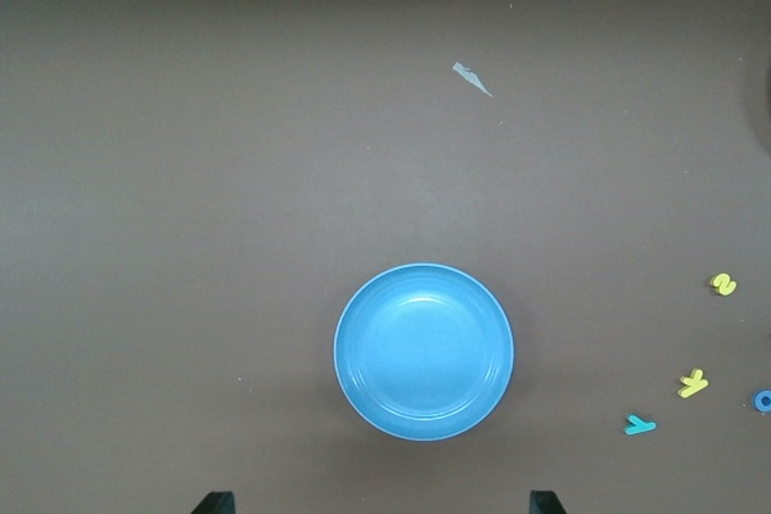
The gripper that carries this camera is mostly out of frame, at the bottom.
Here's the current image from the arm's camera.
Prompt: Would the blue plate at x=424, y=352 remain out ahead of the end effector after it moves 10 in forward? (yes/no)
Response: yes

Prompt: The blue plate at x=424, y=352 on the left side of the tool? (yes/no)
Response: no

